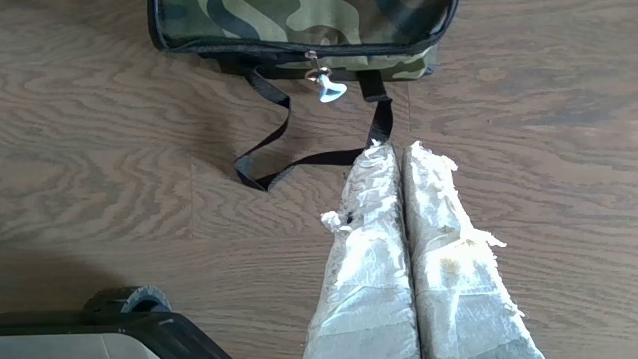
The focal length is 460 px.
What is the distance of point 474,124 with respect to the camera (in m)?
0.59

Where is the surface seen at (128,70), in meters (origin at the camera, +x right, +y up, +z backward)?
(-0.265, 0.152, -0.674)

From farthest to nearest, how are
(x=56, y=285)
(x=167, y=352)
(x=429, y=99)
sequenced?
(x=56, y=285) → (x=429, y=99) → (x=167, y=352)

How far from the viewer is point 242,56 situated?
494 mm

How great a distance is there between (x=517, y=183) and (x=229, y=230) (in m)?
0.38

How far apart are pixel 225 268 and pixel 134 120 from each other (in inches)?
9.61

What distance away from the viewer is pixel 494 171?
57.6 cm

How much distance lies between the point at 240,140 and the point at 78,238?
26.7 centimetres

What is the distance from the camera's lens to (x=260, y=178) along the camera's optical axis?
2.060 ft

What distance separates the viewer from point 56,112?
0.69 meters

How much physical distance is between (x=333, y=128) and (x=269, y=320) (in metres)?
0.27

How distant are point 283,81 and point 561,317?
474 mm

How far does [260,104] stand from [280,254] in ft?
0.67

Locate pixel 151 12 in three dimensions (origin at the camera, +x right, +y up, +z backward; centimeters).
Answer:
(-16.7, 16.7, -48.2)

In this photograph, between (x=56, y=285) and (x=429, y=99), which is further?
(x=56, y=285)

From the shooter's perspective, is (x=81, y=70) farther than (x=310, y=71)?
Yes

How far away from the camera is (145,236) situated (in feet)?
2.14

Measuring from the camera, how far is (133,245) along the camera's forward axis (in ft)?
2.15

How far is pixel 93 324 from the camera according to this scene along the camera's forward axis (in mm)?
393

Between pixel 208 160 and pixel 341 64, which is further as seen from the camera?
pixel 208 160

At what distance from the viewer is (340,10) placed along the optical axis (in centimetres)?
46.5

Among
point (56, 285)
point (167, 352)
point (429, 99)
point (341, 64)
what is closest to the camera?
point (167, 352)

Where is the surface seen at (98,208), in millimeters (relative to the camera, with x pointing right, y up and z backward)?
(-305, -41, -667)
